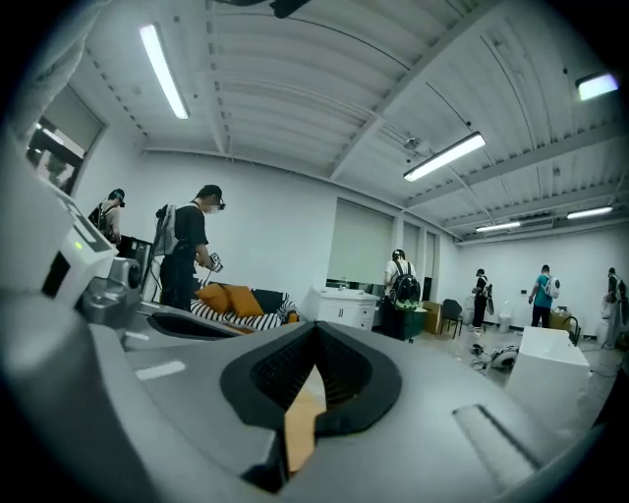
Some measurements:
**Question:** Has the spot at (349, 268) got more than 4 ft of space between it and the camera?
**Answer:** yes

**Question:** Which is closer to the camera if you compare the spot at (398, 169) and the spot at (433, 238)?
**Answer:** the spot at (398, 169)

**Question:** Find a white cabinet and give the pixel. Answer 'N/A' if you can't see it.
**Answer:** (344, 309)

